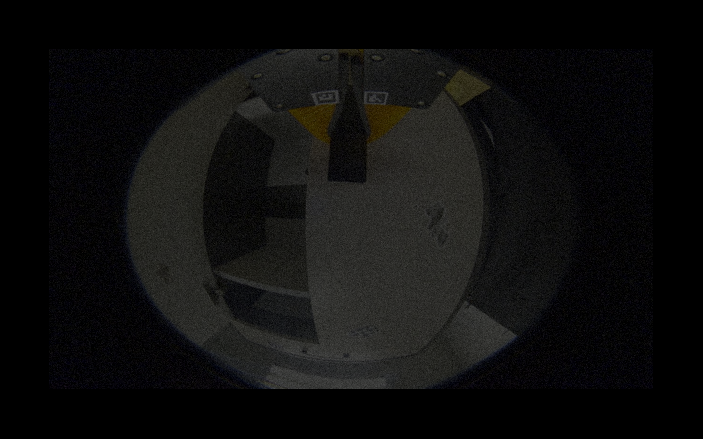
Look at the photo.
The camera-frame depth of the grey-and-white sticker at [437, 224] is 17.6 cm.
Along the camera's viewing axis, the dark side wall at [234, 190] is 28.9 cm out.
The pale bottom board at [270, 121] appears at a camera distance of 33.7 cm.
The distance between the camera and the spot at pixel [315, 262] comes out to 17.8 cm.
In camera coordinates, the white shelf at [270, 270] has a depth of 26.5 cm.
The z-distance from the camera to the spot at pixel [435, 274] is 18.2 cm.
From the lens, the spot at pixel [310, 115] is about 8.4 cm away.
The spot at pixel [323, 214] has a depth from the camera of 17.4 cm.
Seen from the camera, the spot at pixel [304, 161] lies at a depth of 45.5 cm.
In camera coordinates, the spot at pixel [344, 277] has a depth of 18.0 cm.
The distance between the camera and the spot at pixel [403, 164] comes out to 17.2 cm.
